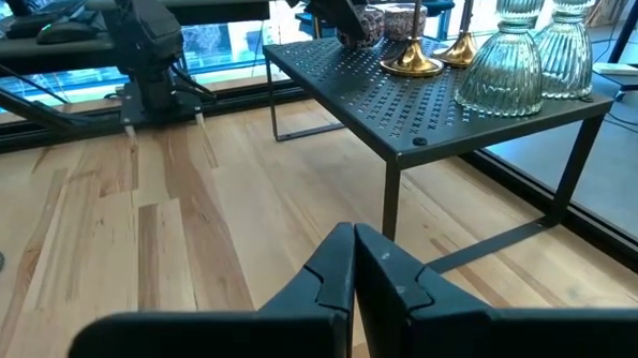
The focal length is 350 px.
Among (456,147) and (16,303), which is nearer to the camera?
(456,147)

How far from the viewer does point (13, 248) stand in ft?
1.147

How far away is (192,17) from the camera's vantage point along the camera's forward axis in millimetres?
863

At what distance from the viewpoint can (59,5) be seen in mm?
1039

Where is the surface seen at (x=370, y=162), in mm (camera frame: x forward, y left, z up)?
(471, -70, 22)

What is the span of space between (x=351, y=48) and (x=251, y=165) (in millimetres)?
200

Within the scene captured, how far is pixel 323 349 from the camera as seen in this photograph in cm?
3.5

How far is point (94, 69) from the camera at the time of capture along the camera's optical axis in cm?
83.5

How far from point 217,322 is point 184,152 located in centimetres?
50.5

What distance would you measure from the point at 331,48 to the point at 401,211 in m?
0.225

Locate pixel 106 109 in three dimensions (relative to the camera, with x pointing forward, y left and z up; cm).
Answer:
(60.1, 36.5, 11.9)

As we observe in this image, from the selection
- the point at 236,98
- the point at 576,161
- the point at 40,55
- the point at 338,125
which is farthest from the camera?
the point at 40,55

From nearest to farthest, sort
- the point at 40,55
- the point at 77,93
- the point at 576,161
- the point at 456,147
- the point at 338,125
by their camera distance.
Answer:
the point at 456,147, the point at 576,161, the point at 338,125, the point at 77,93, the point at 40,55

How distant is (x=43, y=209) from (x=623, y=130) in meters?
3.037

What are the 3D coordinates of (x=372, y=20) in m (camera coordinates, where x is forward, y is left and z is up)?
(0.428, -0.067, 0.196)

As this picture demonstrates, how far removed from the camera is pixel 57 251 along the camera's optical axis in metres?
0.344

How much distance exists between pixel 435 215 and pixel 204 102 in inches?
17.47

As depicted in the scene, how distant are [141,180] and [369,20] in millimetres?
349

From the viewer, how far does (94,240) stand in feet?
1.167

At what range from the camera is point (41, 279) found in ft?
1.038

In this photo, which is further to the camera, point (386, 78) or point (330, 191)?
point (330, 191)

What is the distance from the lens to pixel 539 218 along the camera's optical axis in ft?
1.209

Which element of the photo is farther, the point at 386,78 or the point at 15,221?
the point at 15,221
